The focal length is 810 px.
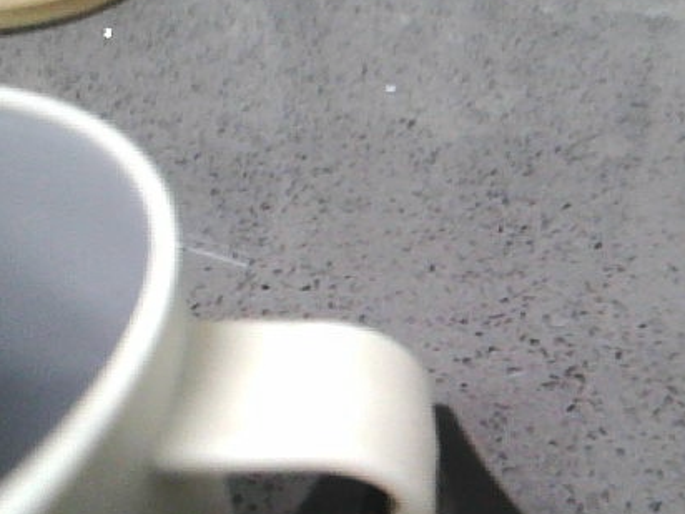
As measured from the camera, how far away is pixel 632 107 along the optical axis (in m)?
0.268

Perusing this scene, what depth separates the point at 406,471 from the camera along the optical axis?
0.274 ft

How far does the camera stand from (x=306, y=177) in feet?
0.809

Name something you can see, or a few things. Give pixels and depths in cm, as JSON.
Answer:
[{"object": "cup", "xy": [15, 423], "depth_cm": 12.8}]

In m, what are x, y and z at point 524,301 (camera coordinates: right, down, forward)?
(0.046, 0.011, 0.201)

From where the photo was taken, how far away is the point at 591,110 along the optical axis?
0.878ft

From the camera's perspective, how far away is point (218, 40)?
1.036 feet

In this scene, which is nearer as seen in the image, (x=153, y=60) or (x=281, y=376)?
(x=281, y=376)

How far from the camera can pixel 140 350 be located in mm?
76

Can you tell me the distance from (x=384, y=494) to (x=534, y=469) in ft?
0.273

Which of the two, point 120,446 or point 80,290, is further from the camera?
point 80,290

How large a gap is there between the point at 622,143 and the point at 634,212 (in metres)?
0.035

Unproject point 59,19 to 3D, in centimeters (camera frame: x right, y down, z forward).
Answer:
(-11.0, -9.3, 32.9)

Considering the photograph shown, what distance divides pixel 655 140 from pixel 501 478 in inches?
5.43

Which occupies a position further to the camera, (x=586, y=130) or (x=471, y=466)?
(x=586, y=130)

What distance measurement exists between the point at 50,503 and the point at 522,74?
25.3cm

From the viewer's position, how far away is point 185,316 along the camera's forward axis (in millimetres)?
89

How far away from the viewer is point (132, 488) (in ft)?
0.252
